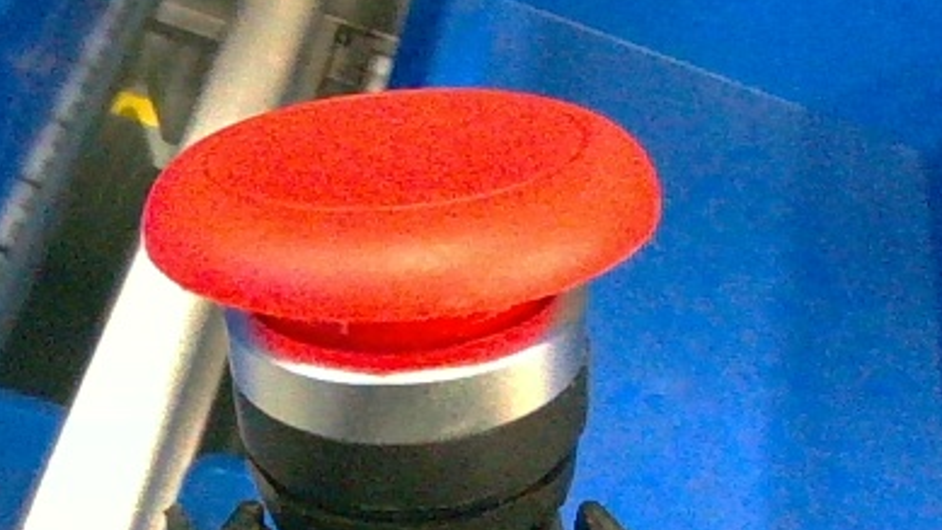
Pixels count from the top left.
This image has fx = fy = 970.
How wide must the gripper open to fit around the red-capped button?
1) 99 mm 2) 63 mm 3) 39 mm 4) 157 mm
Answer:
3) 39 mm
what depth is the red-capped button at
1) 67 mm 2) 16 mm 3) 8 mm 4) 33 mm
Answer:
1) 67 mm
